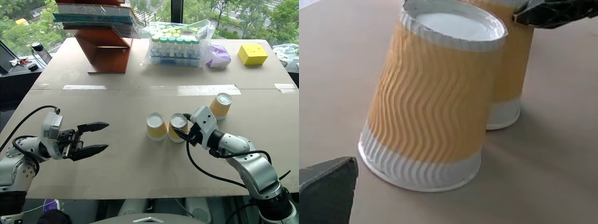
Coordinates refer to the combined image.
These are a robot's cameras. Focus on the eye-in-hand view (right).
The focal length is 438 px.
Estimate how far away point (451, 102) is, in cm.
20.5
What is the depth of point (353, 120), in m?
0.259
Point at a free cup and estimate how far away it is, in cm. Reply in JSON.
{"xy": [436, 94], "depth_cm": 20.2}
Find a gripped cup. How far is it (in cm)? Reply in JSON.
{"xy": [514, 59], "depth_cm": 27.0}
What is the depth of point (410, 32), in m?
0.195
